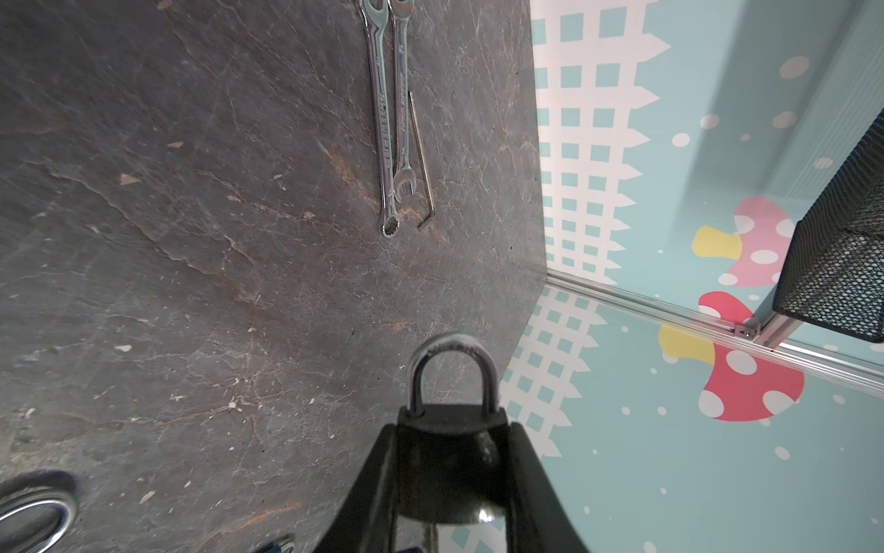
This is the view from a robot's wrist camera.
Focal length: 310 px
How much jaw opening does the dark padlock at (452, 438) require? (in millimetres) about 31 mm
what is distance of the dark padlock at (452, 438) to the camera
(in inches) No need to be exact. about 3 in
